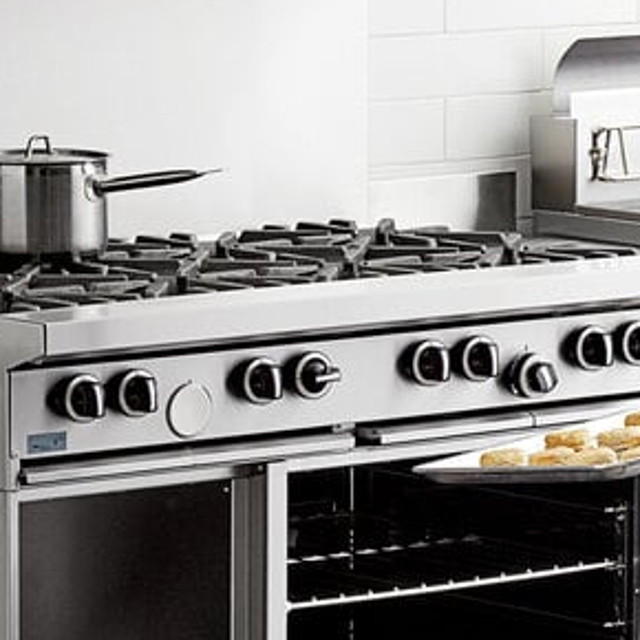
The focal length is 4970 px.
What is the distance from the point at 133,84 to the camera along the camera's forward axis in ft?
27.4

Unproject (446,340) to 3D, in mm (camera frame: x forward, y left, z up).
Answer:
(7524, -192, -32)

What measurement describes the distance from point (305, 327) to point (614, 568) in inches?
37.9

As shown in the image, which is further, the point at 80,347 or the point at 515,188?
the point at 515,188

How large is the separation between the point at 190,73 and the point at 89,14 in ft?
0.91

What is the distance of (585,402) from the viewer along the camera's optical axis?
7815 millimetres

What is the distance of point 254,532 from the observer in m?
7.28

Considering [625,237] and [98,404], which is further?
[625,237]

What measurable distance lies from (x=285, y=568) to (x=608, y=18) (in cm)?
223

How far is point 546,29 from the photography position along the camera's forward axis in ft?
30.0

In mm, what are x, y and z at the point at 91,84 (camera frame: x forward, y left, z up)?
(8289, 380, 391)

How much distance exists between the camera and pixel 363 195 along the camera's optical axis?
8.81m

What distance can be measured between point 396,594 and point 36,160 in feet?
2.87

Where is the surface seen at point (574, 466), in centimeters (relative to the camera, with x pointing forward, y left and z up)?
(698, -36, -21)

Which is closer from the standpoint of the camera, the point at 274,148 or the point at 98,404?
the point at 98,404

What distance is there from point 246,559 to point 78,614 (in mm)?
528

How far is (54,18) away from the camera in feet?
26.9

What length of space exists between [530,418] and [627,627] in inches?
18.5

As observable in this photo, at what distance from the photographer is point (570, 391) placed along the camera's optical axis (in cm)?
777

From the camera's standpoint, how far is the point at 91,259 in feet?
25.6

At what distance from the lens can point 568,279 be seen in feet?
25.3
